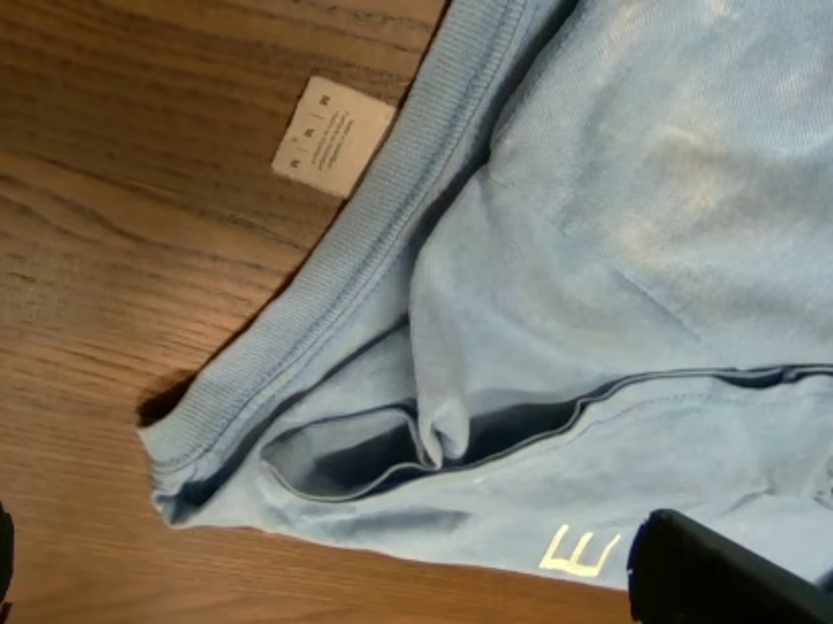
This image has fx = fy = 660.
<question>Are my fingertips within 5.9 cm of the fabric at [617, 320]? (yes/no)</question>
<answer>No</answer>
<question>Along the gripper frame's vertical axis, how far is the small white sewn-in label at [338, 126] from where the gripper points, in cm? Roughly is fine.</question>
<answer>Up 4 cm</answer>
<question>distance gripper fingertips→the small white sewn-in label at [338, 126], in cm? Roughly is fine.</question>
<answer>10 cm</answer>
